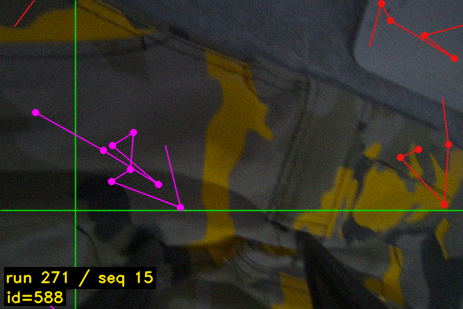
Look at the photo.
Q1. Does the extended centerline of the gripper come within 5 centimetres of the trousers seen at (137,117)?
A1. no

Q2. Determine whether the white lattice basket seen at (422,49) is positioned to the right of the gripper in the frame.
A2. yes

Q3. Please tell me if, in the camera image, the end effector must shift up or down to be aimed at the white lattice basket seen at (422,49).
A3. I'd say up.

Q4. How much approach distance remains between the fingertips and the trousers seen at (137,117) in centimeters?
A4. About 5.0 centimetres, forward only.

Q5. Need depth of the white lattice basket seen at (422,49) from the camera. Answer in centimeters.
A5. Estimated at 9.5 centimetres.

